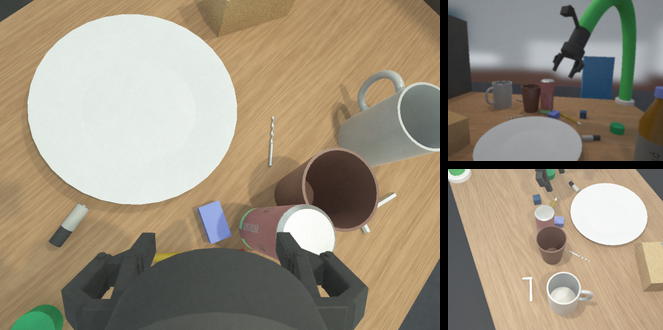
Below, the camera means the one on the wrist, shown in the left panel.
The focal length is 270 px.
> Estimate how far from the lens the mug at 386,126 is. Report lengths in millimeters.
Close to 303 mm.
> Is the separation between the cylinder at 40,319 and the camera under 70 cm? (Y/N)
Y
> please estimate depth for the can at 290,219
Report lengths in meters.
It's 0.216 m away.
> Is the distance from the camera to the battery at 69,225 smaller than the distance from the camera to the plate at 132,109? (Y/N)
Y
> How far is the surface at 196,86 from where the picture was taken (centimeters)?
About 35.9 cm from the camera.
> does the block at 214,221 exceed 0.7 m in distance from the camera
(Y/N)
N
